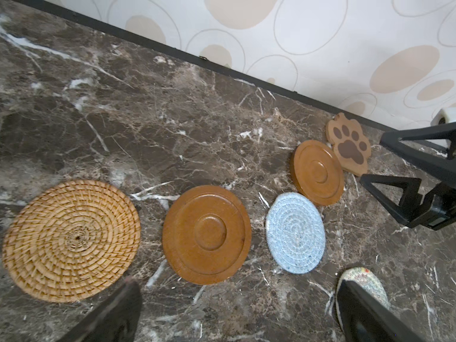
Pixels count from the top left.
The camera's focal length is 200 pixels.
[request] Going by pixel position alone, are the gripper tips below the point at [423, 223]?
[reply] Yes.
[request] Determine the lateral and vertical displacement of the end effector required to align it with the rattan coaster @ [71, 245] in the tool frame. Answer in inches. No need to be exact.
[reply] The alignment correction needed for the rattan coaster @ [71, 245] in the gripper's frame is 6 in to the left and 2 in down.
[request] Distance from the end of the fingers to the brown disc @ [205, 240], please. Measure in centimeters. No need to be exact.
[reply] It measures 15 cm.
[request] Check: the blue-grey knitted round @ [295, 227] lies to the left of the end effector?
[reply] No.
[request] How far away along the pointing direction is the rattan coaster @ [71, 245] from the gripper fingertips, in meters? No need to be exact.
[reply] About 0.09 m, forward only.
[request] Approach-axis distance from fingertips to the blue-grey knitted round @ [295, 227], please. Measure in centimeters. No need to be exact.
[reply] Roughly 17 cm ahead of the tips.
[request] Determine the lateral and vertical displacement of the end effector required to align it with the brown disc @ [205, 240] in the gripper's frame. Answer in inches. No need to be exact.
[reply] To center the brown disc @ [205, 240] on the tool axis, the gripper moves 2 in to the left and 3 in down.
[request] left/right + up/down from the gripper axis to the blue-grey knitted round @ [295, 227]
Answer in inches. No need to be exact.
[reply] The gripper should go 3 in to the right and 4 in down.
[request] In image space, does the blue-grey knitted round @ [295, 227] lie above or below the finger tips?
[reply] In the image, the blue-grey knitted round @ [295, 227] is above the finger tips.
